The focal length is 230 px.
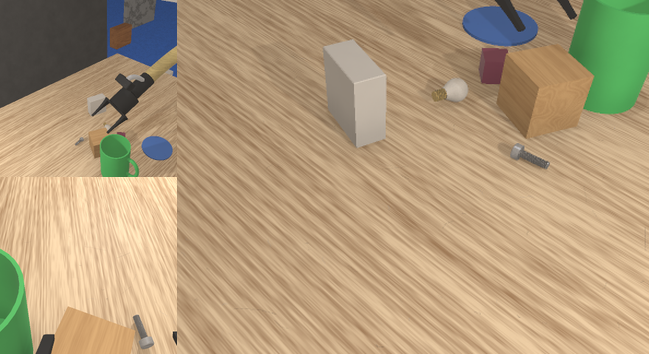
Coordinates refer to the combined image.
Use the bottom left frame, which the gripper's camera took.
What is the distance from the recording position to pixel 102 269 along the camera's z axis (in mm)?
315

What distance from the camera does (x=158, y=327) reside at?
0.268m

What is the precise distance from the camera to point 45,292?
0.281 meters

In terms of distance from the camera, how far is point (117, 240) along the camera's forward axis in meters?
0.356

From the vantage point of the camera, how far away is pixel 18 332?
0.153m

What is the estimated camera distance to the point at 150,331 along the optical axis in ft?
0.861

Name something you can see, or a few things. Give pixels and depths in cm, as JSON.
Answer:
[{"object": "bolt", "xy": [145, 340], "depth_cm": 24.0}]
